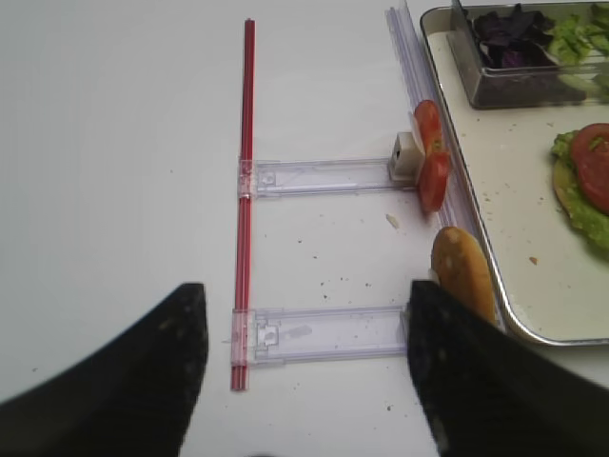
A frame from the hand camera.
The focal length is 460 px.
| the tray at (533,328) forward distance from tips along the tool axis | 173 millimetres |
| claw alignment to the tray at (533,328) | Right: 162 millimetres, then down: 132 millimetres |
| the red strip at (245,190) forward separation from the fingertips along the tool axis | 277 millimetres |
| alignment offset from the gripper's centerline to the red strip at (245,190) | Left: 50 millimetres, then down: 64 millimetres |
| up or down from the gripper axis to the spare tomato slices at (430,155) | Down |
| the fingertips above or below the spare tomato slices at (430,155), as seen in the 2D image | Below |
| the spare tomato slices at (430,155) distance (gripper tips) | 261 millimetres |
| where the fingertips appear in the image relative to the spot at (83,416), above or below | Above |
